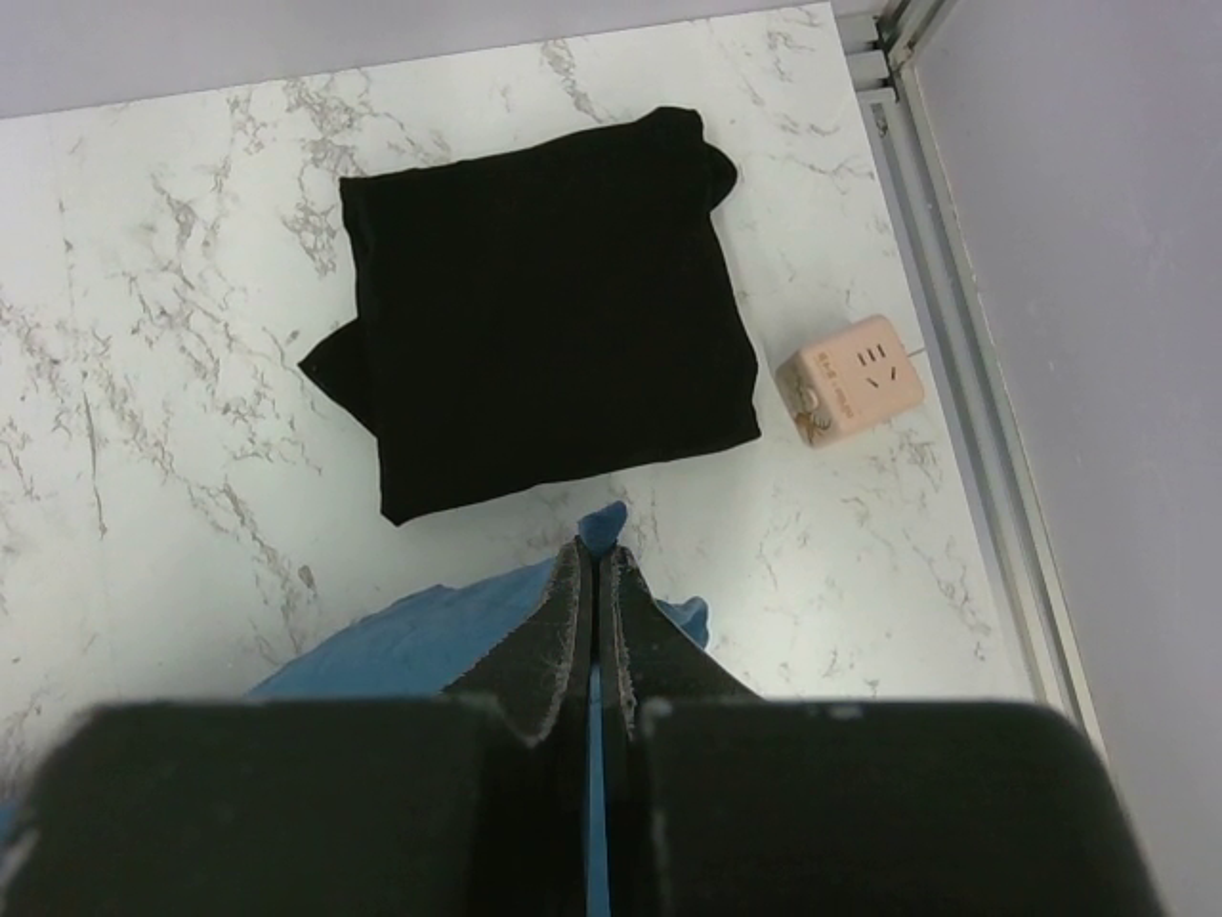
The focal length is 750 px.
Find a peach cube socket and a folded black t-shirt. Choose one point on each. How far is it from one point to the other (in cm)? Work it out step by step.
Peach cube socket: pixel (848, 383), depth ≈ 41.2 cm
Folded black t-shirt: pixel (545, 335), depth ≈ 42.8 cm
Gap across the image ≈ 17.1 cm
Depth gap = 42.8 − 41.2 = 1.6 cm
Total distance = √(gap across the image² + depth gap²) = √(17.1² + 1.6²) = 17.2 cm
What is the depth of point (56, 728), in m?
0.41
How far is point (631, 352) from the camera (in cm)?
42.7
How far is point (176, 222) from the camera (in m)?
0.46
